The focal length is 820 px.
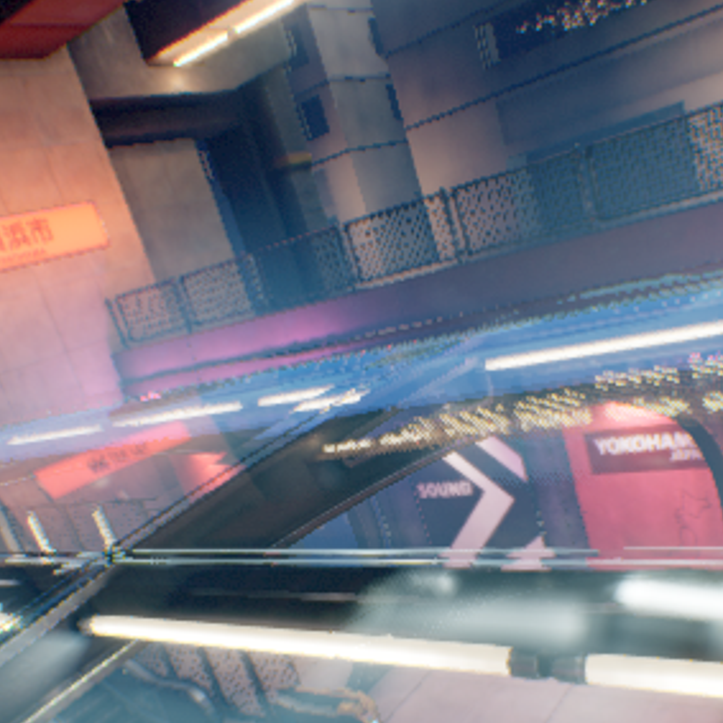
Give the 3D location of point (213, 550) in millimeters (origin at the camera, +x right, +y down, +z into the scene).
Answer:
(-756, 994, 4174)

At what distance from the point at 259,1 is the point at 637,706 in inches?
710

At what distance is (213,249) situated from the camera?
28.1 m

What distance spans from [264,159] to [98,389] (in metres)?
11.3

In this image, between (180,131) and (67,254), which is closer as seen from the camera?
(67,254)

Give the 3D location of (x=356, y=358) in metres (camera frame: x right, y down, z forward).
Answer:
(-0.04, 0.04, 11.06)

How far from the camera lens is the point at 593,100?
33245 mm

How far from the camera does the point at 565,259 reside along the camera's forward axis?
13.2 m

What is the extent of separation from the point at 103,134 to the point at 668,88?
2006 centimetres

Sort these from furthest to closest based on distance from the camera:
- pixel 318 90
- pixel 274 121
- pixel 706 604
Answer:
pixel 318 90, pixel 274 121, pixel 706 604

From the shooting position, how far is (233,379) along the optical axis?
1261 cm

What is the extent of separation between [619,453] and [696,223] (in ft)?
12.5

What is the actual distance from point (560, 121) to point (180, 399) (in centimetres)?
2900

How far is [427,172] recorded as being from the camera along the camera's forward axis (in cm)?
3817

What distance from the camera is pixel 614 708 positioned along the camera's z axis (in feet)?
40.0

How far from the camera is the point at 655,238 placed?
1227cm

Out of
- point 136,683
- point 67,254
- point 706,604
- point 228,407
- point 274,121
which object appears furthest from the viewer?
point 274,121

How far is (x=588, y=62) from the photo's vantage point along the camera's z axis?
107ft

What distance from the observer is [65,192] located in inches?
825

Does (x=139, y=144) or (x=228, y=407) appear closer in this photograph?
(x=228, y=407)

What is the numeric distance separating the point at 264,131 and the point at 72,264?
390 inches

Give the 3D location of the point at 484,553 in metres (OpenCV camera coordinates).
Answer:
(2.45, 3.84, 15.65)

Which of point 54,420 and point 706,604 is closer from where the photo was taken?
point 706,604
